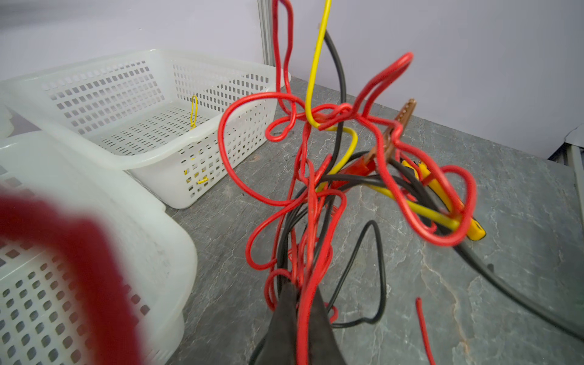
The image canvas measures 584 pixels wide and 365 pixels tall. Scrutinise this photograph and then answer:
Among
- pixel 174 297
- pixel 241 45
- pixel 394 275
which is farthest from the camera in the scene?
pixel 241 45

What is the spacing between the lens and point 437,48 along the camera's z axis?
41.0 cm

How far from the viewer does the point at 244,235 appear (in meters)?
0.243

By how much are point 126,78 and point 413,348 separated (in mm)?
577

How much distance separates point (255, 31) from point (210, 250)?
637 mm

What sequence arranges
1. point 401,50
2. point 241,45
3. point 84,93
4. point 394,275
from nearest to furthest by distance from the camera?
point 394,275 → point 84,93 → point 401,50 → point 241,45

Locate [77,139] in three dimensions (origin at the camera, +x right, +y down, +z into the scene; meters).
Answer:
(-0.197, -0.034, 0.184)

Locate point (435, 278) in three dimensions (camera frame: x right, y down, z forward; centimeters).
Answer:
(14.2, 9.4, 20.8)

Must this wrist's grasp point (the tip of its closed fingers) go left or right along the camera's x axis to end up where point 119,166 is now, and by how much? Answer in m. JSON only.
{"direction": "left", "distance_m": 0.138}

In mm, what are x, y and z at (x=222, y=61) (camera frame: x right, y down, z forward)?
(-132, -198, 369)

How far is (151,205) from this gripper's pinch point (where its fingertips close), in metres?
0.113

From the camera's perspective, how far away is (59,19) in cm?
34.7

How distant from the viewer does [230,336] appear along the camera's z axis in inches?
6.94

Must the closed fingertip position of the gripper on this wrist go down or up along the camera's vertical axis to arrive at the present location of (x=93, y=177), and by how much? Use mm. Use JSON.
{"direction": "up", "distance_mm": 52}

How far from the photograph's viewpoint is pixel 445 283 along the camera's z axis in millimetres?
205

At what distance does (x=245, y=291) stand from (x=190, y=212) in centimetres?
12.6

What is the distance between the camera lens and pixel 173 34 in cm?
47.4

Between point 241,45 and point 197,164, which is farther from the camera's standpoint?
point 241,45

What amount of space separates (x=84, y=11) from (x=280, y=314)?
57.1cm

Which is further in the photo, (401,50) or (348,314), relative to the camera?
(401,50)

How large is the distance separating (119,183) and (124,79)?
1.192ft

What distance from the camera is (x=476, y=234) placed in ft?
0.756

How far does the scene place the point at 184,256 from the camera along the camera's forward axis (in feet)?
0.374

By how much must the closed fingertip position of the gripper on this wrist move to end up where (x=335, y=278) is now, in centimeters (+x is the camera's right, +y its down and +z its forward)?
(4.1, 4.3, 11.5)

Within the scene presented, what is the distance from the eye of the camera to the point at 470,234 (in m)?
0.235

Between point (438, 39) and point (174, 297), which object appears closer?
point (174, 297)

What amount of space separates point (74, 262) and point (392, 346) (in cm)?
32.3
